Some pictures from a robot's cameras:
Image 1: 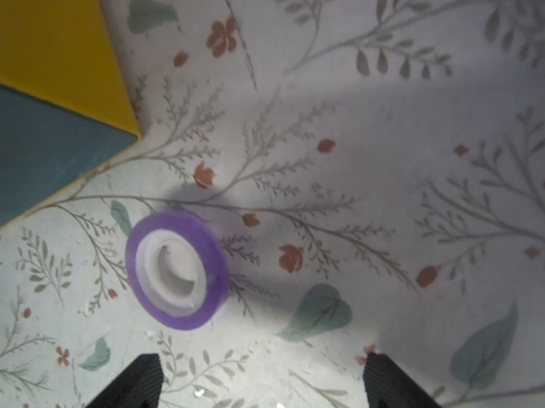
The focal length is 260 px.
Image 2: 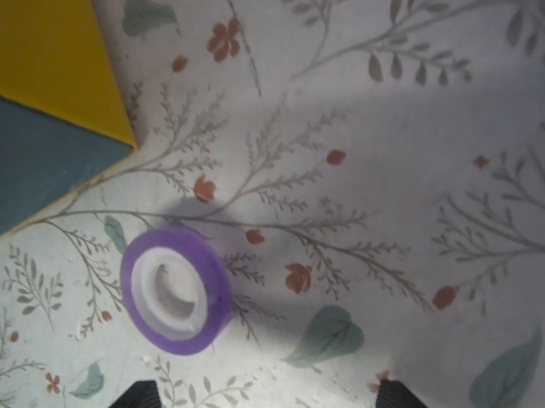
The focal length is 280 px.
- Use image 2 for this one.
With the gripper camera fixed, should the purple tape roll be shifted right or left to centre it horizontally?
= right
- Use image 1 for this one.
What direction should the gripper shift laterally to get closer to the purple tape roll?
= left
